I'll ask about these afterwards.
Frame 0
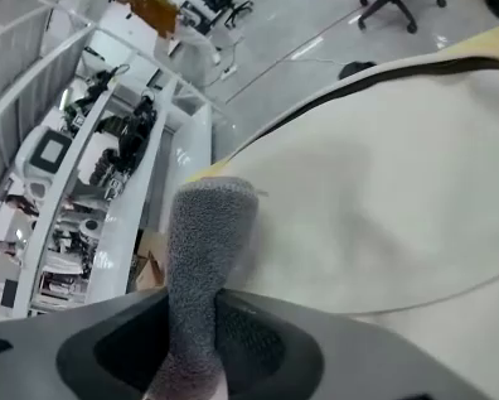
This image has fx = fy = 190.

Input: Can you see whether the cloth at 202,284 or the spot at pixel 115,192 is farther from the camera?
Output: The spot at pixel 115,192
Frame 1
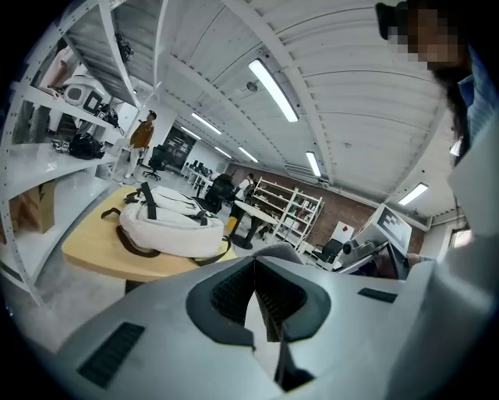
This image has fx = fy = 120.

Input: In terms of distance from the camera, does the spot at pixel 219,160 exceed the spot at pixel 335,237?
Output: Yes
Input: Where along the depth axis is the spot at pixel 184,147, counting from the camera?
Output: Approximately 4.914 m
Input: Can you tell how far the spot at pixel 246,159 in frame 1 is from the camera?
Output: Approximately 5.450 m
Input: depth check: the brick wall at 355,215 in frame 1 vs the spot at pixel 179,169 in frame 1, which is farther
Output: The spot at pixel 179,169 in frame 1
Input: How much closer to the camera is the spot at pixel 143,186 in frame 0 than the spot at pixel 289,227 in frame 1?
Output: 3.197 m
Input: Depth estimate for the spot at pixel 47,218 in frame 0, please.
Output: Approximately 0.453 m
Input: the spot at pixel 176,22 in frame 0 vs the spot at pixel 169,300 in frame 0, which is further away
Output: The spot at pixel 176,22 in frame 0
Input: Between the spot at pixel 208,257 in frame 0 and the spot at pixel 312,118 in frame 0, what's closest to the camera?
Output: The spot at pixel 208,257 in frame 0
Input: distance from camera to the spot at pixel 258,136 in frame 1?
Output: Approximately 3.581 m
